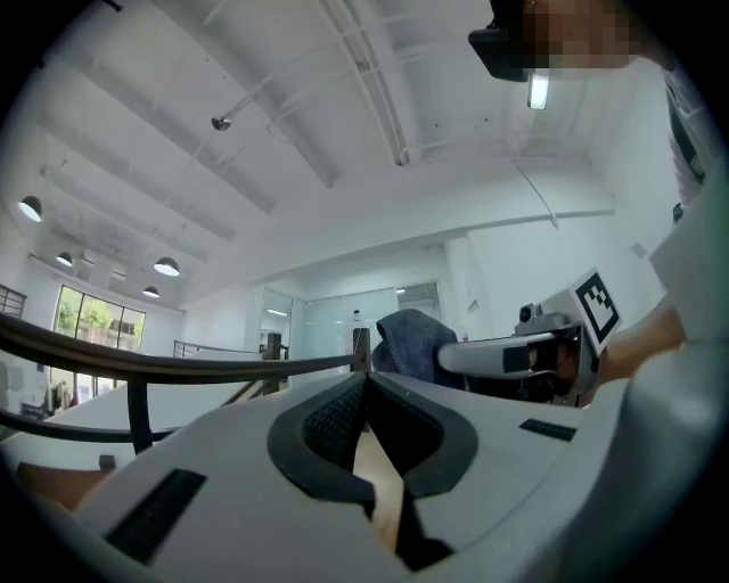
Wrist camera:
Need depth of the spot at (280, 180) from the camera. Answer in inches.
Estimated at 112.5 in.
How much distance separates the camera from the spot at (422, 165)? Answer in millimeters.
Close to 2439 mm.
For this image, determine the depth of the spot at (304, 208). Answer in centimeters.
The spot at (304, 208) sits about 311.0 cm away.
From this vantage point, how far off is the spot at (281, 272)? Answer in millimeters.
2894 mm, roughly.
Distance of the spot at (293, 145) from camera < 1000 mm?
No.
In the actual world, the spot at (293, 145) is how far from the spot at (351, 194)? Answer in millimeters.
About 1255 mm, straight-line.
